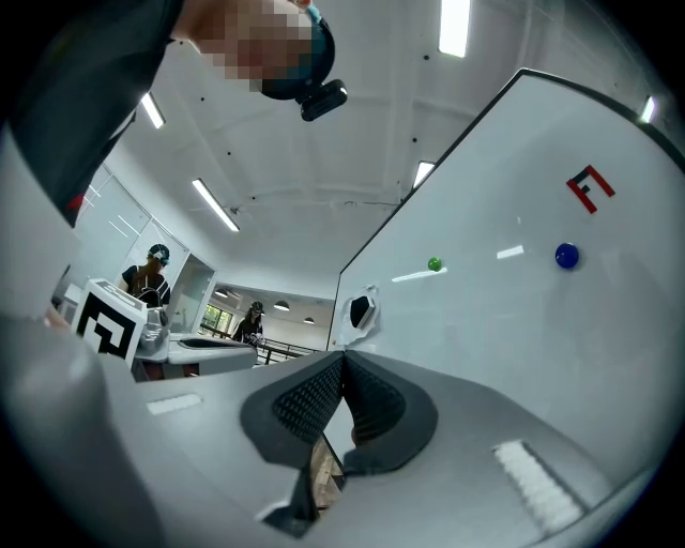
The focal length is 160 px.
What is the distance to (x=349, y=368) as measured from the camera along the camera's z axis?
0.314 ft

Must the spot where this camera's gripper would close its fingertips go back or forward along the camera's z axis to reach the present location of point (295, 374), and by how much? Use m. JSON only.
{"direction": "back", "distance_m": 0.036}

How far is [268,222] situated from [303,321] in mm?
3295

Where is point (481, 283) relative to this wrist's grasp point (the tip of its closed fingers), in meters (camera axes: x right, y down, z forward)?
(0.217, -0.033, 0.100)

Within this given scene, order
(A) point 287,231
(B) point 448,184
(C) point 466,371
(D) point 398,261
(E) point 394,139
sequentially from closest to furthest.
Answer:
1. (C) point 466,371
2. (B) point 448,184
3. (D) point 398,261
4. (E) point 394,139
5. (A) point 287,231

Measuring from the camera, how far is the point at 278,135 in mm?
1942

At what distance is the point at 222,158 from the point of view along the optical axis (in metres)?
2.22

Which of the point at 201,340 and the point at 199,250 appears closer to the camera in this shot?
the point at 201,340

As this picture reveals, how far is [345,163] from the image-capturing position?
7.589 feet

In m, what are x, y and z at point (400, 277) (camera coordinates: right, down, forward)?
(0.150, 0.021, 0.424)

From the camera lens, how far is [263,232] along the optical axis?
12.908ft

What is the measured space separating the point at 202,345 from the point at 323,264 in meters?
3.73

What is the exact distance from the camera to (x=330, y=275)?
12.379 ft

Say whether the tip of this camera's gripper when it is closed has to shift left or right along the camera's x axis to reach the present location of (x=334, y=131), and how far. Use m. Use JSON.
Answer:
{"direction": "left", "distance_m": 0.150}

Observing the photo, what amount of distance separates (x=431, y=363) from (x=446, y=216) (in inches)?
11.87

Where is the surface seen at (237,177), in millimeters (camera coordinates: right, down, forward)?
(-2171, -1863, 2610)

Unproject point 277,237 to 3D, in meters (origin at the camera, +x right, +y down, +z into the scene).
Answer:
(-1.807, -0.880, 4.069)

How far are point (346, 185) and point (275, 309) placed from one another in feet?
14.99

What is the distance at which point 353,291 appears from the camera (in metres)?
0.74

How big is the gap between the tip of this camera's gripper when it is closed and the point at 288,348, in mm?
5559

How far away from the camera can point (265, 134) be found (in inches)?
75.10

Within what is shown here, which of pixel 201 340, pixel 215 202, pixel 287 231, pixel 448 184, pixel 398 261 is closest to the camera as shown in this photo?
pixel 201 340

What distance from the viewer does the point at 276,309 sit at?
5.25m

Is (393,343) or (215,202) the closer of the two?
(393,343)

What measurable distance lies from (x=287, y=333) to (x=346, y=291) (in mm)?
4953

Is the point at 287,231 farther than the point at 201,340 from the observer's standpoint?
Yes

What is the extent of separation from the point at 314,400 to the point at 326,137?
2.78 metres
